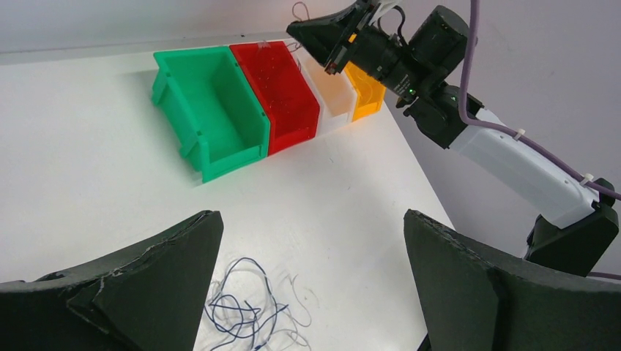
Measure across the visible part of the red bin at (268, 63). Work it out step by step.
True size: about 18.0 cm
Opposite edges: (262, 42), (298, 142)
Apparent size = sqrt((298 - 262)^2 + (142 - 42)^2) = 106 px
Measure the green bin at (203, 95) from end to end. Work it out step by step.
True size: about 18.5 cm
Opposite edges: (178, 50), (240, 167)
Apparent size = sqrt((240 - 178)^2 + (167 - 50)^2) = 132 px
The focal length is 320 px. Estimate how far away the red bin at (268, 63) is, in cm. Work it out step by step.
Distance from the camera = focal length * true size / apparent size = 320 * 18.0 / 106 = 54.3 cm
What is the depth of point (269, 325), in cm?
45.8
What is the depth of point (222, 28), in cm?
60.3
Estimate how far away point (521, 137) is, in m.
0.40
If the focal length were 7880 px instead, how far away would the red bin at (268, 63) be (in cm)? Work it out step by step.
Distance from the camera = focal length * true size / apparent size = 7880 * 18.0 / 106 = 1338.1 cm
